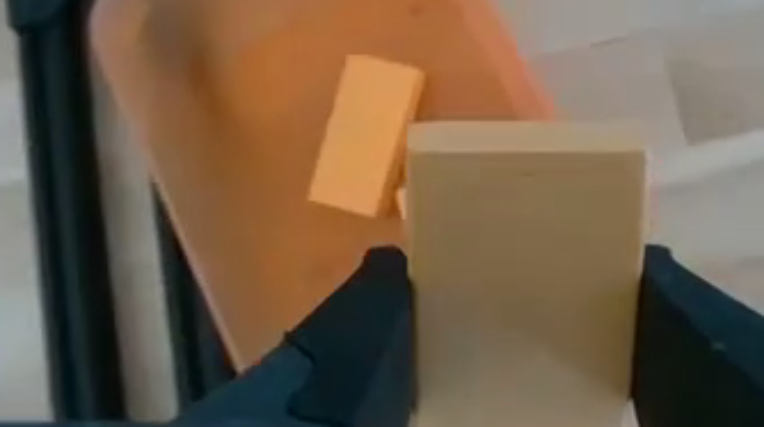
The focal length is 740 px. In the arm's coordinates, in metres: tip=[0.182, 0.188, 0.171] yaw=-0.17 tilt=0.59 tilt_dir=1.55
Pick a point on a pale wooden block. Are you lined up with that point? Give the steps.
Pale wooden block: at (524, 325)
Going straight down, the gripper lands at: (518, 292)
Error right in the picture ≈ 0.001 m
Error up in the picture ≈ -0.005 m
Picture right, in the arm's axes = (cos(yaw), sin(yaw)) = (cos(-0.17), sin(-0.17)) = (0.986, -0.169)
Picture up, in the arm's axes = (-sin(yaw), cos(yaw)) = (0.169, 0.986)
Move = error right × picture right + error up × picture up = 0.001 × (0.986, -0.169) + (-0.005) × (0.169, 0.986) = (0.000, -0.005) m
New position = tip + move = (0.182, 0.188) + (0.000, -0.005) = (0.182, 0.183) m
Distance to move = √(0.000² + (-0.005)²) = 0.005 m
Lined up (within 0.02 m)? 0.005 < 0.02, so yes
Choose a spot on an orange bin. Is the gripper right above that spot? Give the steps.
Orange bin: at (287, 44)
Going straight down, the gripper lands at: (518, 292)
Error right in the picture ≈ -0.098 m
Error up in the picture ≈ 0.117 m
Picture right, in the arm's axes = (cos(yaw), sin(yaw)) = (cos(-0.17), sin(-0.17)) = (0.986, -0.169)
Picture up, in the arm's axes = (-sin(yaw), cos(yaw)) = (0.169, 0.986)
Move = error right × picture right + error up × picture up = -0.098 × (0.986, -0.169) + 0.117 × (0.169, 0.986) = (-0.077, 0.132) m
New position = tip + move = (0.182, 0.188) + (-0.077, 0.132) = (0.105, 0.320) m
Distance to move = √((-0.077)² + 0.132²) = 0.153 m
Lined up (within 0.02 m)? 0.153 ≥ 0.02, so no
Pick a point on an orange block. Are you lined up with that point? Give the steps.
Orange block: at (364, 133)
Going straight down, the gripper lands at: (518, 292)
Error right in the picture ≈ -0.060 m
Error up in the picture ≈ 0.072 m
Picture right, in the arm's axes = (cos(yaw), sin(yaw)) = (cos(-0.17), sin(-0.17)) = (0.986, -0.169)
Picture up, in the arm's axes = (-sin(yaw), cos(yaw)) = (0.169, 0.986)
Move = error right × picture right + error up × picture up = -0.060 × (0.986, -0.169) + 0.072 × (0.169, 0.986) = (-0.047, 0.081) m
New position = tip + move = (0.182, 0.188) + (-0.047, 0.081) = (0.135, 0.269) m
Distance to move = √((-0.047)² + 0.081²) = 0.094 m
Lined up (within 0.02 m)? 0.094 ≥ 0.02, so no
